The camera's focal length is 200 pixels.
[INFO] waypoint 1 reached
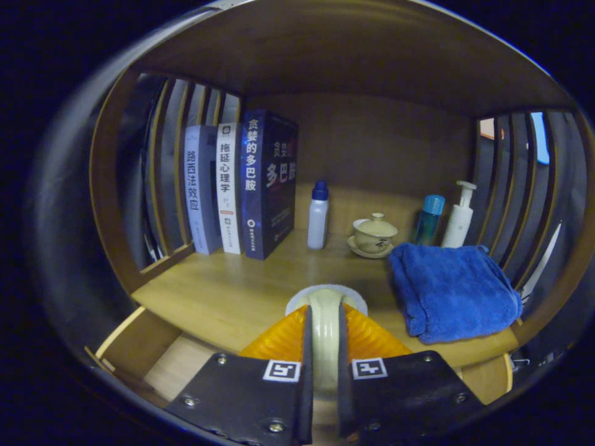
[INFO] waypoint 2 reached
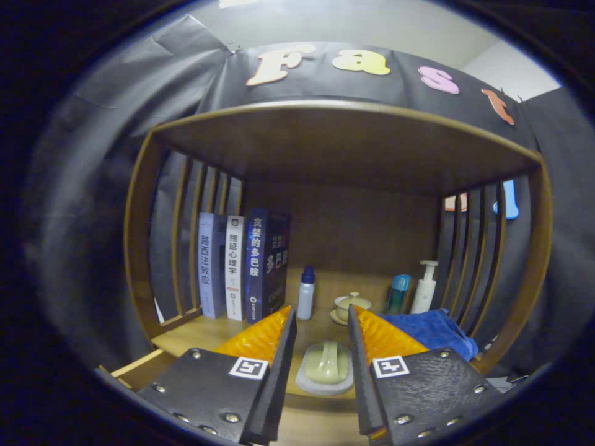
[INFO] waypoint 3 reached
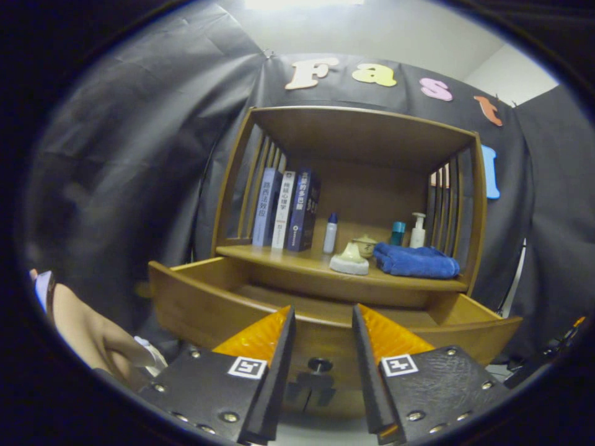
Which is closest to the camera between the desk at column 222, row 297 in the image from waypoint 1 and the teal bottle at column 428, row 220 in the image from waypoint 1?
The desk.
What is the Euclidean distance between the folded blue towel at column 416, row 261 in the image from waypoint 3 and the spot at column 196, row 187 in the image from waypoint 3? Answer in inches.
31.7 inches.
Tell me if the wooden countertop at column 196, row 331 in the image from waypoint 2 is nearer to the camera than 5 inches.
No.
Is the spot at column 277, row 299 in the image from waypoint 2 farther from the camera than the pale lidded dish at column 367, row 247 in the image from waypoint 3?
No.
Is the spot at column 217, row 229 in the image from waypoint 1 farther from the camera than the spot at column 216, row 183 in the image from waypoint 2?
No.
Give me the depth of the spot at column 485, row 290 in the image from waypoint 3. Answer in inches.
22.4 inches.
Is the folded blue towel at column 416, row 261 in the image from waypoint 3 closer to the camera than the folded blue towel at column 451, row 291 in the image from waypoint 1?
No.
